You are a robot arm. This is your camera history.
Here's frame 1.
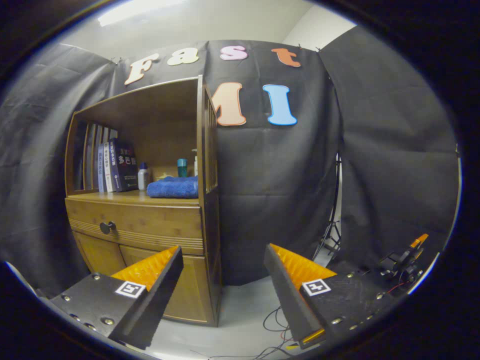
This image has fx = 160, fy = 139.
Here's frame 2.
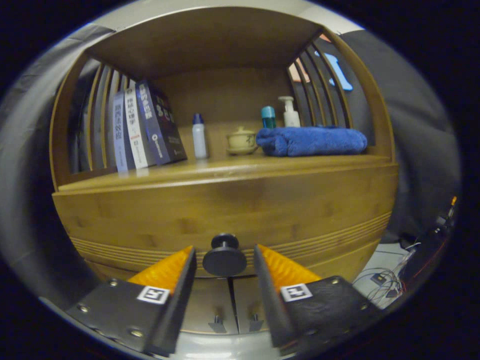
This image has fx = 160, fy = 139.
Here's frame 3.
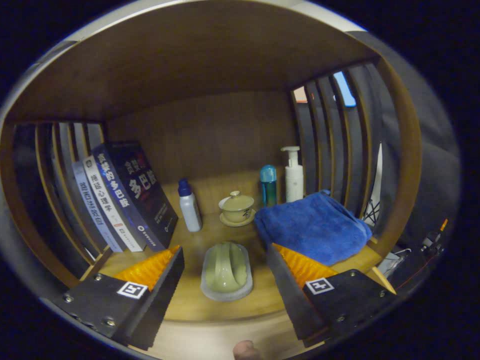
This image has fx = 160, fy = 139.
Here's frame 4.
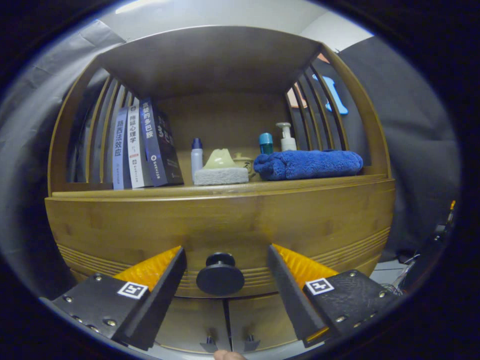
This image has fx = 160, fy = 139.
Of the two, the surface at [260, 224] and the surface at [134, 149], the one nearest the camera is the surface at [260, 224].
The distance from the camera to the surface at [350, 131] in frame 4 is 66 centimeters.
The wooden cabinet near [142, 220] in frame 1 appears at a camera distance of 35 centimeters.
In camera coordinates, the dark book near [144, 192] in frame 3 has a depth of 29 centimeters.
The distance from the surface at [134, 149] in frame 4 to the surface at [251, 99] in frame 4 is 44 centimeters.
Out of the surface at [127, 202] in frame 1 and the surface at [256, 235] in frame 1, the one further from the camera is the surface at [256, 235] in frame 1.
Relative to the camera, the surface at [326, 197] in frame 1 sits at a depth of 86 centimeters.
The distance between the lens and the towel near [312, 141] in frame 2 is 24 centimeters.
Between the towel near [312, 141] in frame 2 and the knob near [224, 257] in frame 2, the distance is 22 centimeters.
